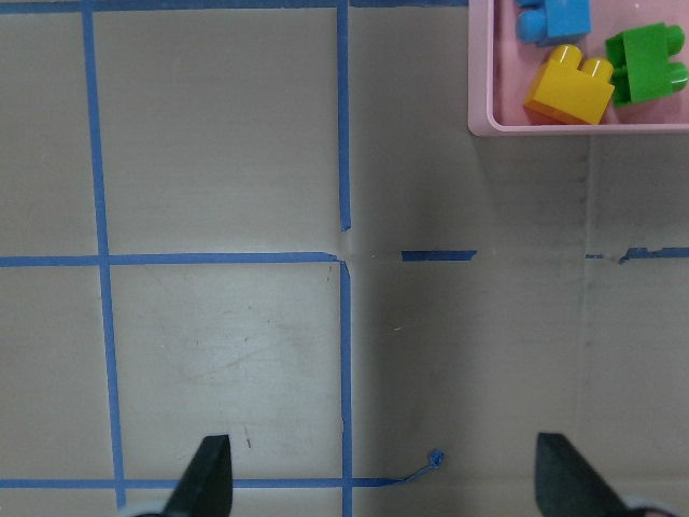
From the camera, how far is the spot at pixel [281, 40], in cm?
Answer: Estimated at 46.9 cm.
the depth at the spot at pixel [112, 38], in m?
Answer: 0.471 m.
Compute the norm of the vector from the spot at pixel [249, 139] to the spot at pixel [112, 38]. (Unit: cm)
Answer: Somewhere around 15.9 cm.
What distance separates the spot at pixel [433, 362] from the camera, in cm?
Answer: Looks like 50.8 cm.
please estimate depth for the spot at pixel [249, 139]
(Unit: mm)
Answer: That's 481 mm.
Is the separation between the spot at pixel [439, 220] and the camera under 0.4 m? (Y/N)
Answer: N.
